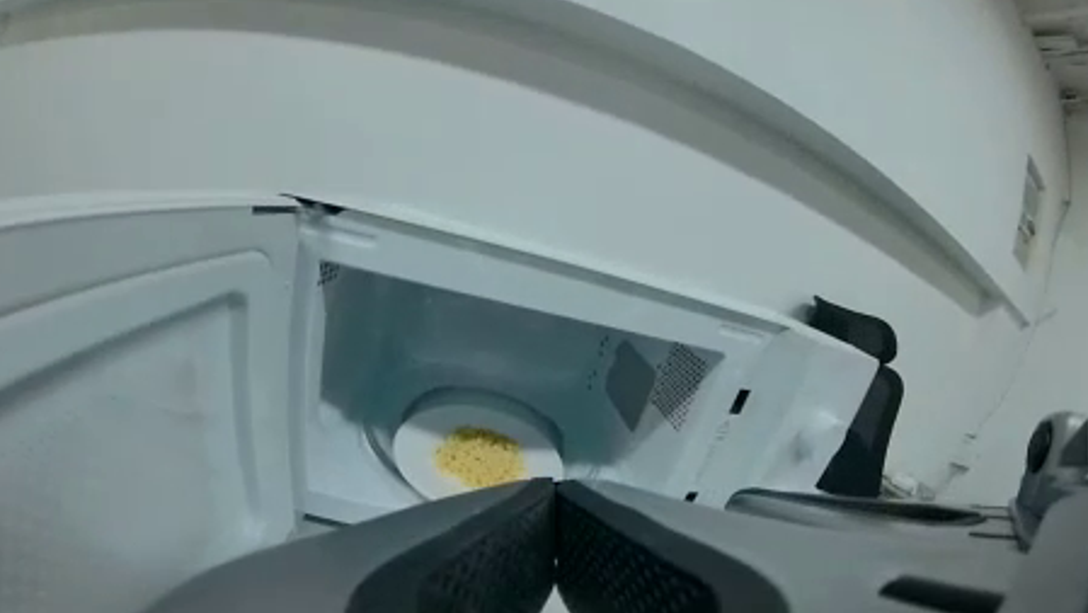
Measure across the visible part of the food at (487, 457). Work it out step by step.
Physical size ≈ 7.8 cm
Edges: (434, 457), (522, 457)
Apparent size = 522 − 434 = 88 px
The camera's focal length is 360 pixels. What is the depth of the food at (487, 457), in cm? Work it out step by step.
Depth = focal length × physical size ÷ apparent size = 360 × 7.8 ÷ 88 = 31.9 cm
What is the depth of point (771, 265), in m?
0.990
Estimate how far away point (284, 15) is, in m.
0.619
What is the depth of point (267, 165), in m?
0.712
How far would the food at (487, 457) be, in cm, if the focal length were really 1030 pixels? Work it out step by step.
Depth = focal length × physical size ÷ apparent size = 1030 × 7.8 ÷ 88 = 91.3 cm
